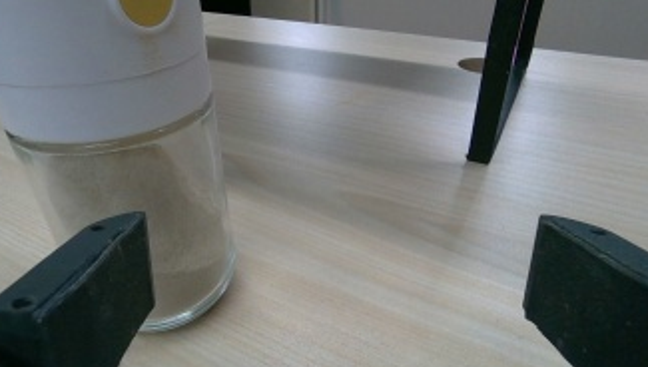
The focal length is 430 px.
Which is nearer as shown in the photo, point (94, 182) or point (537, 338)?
point (94, 182)

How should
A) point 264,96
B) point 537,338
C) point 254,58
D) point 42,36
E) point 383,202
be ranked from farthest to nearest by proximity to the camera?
point 254,58
point 264,96
point 383,202
point 537,338
point 42,36

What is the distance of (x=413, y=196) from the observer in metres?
0.23

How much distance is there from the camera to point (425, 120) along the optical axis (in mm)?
307

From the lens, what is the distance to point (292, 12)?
1.68 meters

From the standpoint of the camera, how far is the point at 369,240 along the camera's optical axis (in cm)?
20.1

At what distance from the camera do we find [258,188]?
23.5cm

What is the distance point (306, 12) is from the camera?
1.66 m

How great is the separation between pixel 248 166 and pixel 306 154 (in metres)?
0.04

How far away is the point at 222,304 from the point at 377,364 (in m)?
0.06

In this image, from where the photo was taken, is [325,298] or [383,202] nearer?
[325,298]

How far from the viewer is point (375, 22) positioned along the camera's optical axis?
1475 mm

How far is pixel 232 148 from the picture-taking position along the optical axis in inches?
10.72

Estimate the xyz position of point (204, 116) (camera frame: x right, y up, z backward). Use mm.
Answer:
(-39, 21, -138)

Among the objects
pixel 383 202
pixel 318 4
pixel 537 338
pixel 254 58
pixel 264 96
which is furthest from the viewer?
pixel 318 4

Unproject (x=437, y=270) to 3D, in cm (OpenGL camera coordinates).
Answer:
(4.8, -3.7, -18.5)

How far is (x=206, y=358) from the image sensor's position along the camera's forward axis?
0.482 ft

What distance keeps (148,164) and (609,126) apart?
301mm

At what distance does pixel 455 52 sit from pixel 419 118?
0.17 metres

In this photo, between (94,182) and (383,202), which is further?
(383,202)

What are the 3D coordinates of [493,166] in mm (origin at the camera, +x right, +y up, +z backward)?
(97, 10, -256)

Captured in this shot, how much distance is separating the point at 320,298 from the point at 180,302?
5.4 centimetres

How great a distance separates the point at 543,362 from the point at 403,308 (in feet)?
0.16
